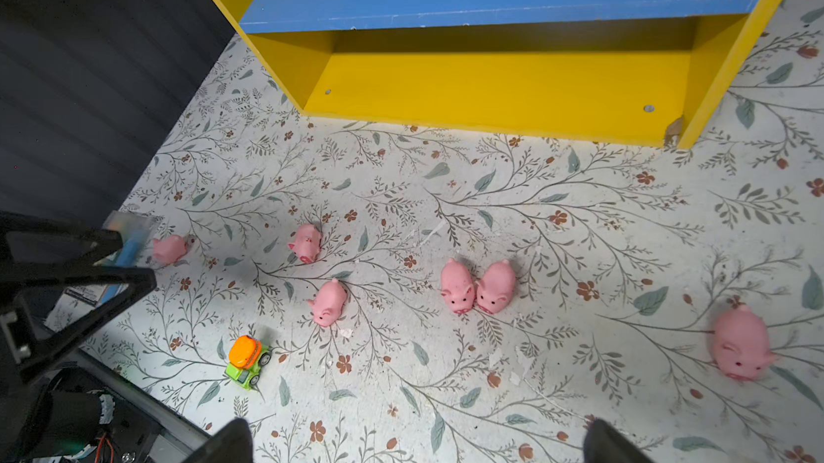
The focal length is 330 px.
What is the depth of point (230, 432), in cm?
8.3
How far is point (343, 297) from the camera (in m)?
0.37
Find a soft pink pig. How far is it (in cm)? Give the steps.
Position in the image: (496, 284)
Endpoints: (480, 307), (511, 269)
Size in pixels = √((511 - 480)² + (307 - 269)²) = 49 px
Actual size ≈ 4.5 cm
Depth = focal length · actual size / size in pixels = 330 · 4.5 / 49 = 30.3 cm
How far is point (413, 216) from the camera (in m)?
0.40
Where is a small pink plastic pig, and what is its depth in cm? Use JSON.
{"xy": [741, 342], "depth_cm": 24.0}
